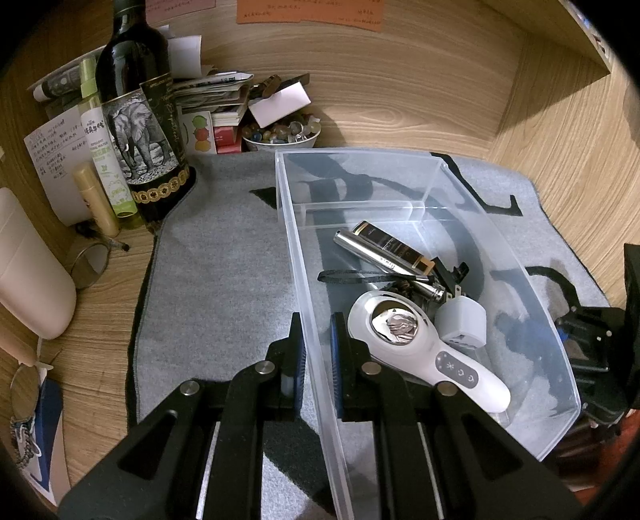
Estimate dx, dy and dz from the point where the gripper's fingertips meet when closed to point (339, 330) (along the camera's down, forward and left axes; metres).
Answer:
(-0.004, -0.029, -0.009)

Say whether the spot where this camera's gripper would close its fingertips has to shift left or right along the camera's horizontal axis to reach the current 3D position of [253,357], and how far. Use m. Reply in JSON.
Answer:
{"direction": "left", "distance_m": 0.045}

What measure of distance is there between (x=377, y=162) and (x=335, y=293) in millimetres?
118

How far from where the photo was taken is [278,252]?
0.21 meters

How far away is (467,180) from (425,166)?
198 millimetres

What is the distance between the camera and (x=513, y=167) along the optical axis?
0.37 metres

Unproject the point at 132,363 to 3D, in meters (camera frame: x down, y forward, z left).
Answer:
(0.082, 0.138, 0.147)

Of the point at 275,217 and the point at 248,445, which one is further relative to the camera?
the point at 275,217

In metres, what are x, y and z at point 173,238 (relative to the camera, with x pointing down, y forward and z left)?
(-0.019, 0.202, 0.137)

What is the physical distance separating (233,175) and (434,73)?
1.210ft

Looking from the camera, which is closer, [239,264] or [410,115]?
[239,264]

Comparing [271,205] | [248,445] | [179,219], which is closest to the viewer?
[248,445]

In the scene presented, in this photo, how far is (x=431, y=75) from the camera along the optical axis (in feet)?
0.98

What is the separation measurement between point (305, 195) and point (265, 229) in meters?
0.05

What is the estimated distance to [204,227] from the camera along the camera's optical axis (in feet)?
0.72

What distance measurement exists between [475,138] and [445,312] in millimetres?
455

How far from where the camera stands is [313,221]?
235 mm

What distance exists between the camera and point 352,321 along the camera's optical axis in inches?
5.64

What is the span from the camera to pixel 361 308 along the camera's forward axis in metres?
0.15

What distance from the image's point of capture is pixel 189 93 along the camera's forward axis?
0.18 m

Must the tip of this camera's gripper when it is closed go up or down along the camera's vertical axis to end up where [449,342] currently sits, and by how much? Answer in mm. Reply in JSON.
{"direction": "down", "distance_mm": 25}

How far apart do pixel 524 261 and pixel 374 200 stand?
22.1 cm

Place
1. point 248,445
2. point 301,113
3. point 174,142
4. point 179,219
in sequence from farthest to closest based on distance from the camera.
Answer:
point 301,113 > point 179,219 > point 174,142 > point 248,445

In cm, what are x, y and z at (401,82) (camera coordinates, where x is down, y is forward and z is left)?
(-28.8, 30.9, -13.4)

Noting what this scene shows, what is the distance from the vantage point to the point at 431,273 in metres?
0.19

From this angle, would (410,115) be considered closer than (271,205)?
No

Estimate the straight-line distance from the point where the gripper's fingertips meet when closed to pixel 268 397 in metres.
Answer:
0.07
